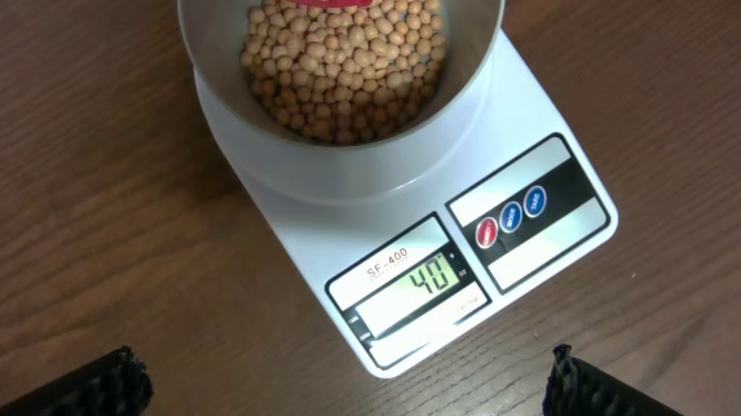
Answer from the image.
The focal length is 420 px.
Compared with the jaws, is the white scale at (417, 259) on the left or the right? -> right
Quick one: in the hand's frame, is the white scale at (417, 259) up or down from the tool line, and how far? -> 0.032 meters down.
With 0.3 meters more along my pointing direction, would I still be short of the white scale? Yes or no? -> No.
